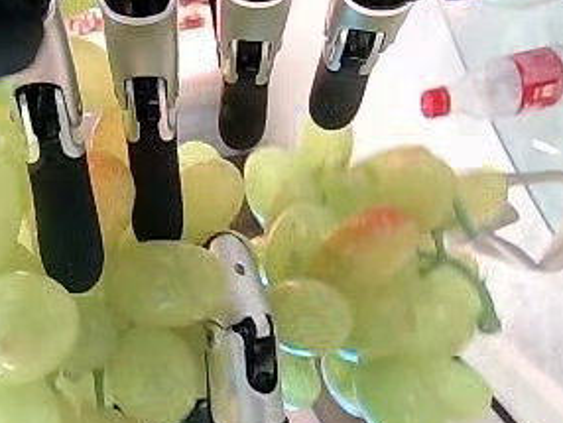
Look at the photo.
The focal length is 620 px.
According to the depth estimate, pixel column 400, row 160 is 19.8 centimetres from the camera.
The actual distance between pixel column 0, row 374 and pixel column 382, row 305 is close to 10.4 centimetres.
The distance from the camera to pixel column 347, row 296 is 17.4 centimetres.
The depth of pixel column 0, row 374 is 12.3 centimetres.
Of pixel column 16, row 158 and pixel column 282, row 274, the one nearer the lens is pixel column 16, row 158.
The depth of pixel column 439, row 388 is 17.6 centimetres.
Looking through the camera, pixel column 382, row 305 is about 17.7 centimetres away.
